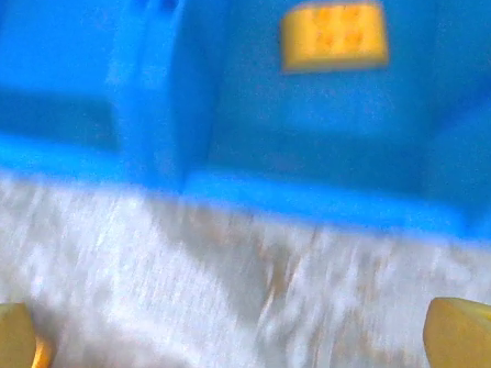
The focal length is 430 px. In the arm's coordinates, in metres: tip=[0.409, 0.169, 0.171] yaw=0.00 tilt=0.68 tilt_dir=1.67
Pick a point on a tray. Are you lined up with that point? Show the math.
Tray: pixel (312, 203)
Spot straight below the gripper: (251, 286)
Error right in the picture ≈ 0.030 m
Error up in the picture ≈ 0.038 m
Picture right, in the arm's axes = (cos(yaw), sin(yaw)) = (cos(0.00), sin(0.00)) = (1.000, 0.000)
Picture up, in the arm's axes = (-sin(yaw), cos(yaw)) = (0.000, 1.000)
Move = error right × picture right + error up × picture up = 0.030 × (1.000, 0.000) + 0.038 × (0.000, 1.000) = (0.030, 0.038) m
New position = tip + move = (0.409, 0.169) + (0.030, 0.038) = (0.439, 0.207) m
Distance to move = √(0.030² + 0.038²) = 0.048 m
Lined up (within 0.02 m)? 0.048 ≥ 0.02, so no
